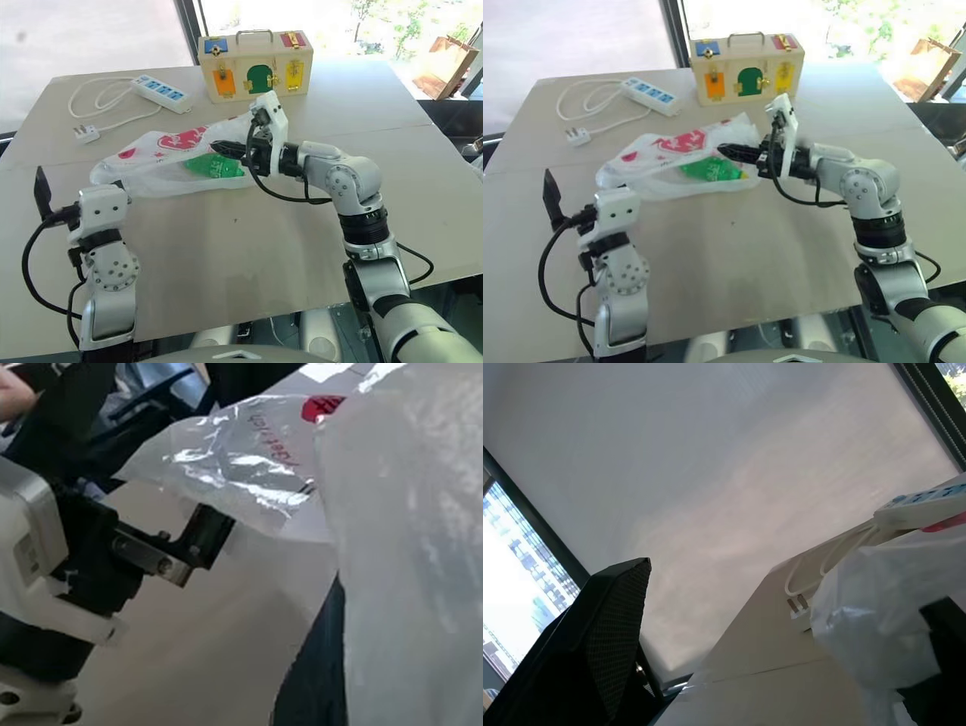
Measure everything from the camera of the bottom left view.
Q: Guess how far the spot at pixel 340,687 is from the lens. A rough figure will do.
A: 7 centimetres
Q: The spot at pixel 355,710 or the spot at pixel 35,670: which one is nearer the camera?
A: the spot at pixel 355,710
Q: Tell me how much more distant the spot at pixel 25,516 is than the spot at pixel 350,593. A rough figure will do.
A: 15 centimetres
Q: Estimate how far from the lens the spot at pixel 17,546 is. A rough figure will do.
A: 22 centimetres
